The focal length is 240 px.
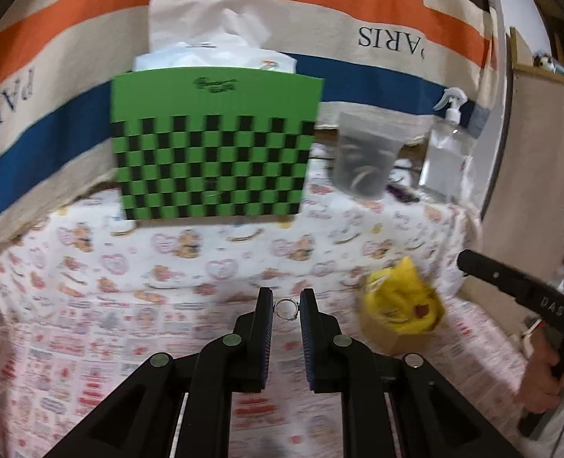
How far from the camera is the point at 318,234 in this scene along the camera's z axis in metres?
0.281

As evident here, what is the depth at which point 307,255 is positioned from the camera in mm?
291

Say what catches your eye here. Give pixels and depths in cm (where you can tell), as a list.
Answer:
- clear pump bottle (445, 158)
- wall panel (535, 161)
- frosted plastic cup (366, 158): 27.1 cm
- green checkered tissue box (211, 146): 17.7 cm
- small silver ring (285, 309)

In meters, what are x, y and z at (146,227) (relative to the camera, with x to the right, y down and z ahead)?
(-0.141, -0.002, 0.218)

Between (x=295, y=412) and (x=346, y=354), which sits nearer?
(x=346, y=354)

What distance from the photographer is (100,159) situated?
20.0 centimetres

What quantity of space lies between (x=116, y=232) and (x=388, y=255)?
0.369 meters

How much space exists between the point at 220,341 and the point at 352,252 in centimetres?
26.7

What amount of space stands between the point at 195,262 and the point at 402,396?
242mm

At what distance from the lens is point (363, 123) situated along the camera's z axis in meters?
0.245

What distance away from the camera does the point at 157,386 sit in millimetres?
53

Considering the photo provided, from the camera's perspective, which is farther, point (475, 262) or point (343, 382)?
point (475, 262)

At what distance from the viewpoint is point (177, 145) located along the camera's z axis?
16.8cm

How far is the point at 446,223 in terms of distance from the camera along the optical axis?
1.116 ft

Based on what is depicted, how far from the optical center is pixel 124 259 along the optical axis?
8.88 inches

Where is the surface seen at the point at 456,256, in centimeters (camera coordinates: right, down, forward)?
(37.3, 5.7, 40.5)

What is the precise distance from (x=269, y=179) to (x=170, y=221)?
10.9 cm
